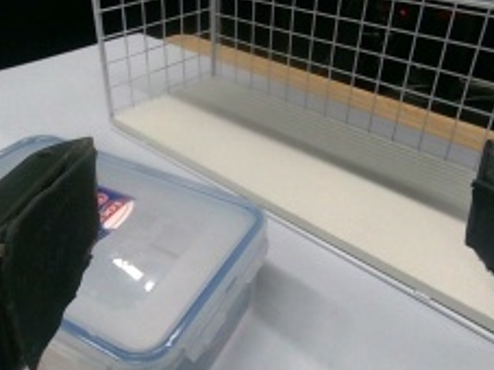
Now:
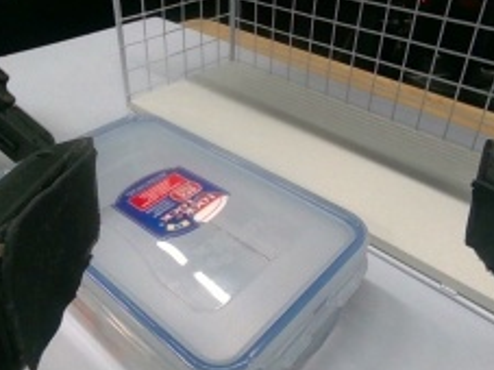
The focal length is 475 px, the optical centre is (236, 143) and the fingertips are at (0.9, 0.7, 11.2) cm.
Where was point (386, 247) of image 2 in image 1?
[360, 253]
